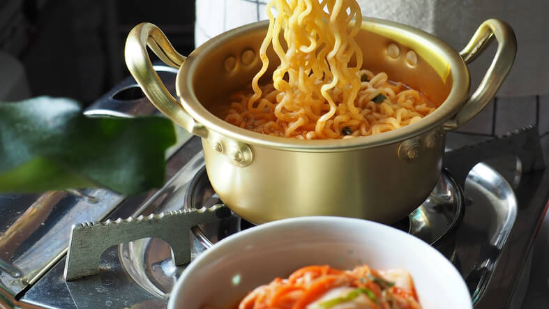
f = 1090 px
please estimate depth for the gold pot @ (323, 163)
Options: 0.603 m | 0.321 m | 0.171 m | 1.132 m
0.603 m
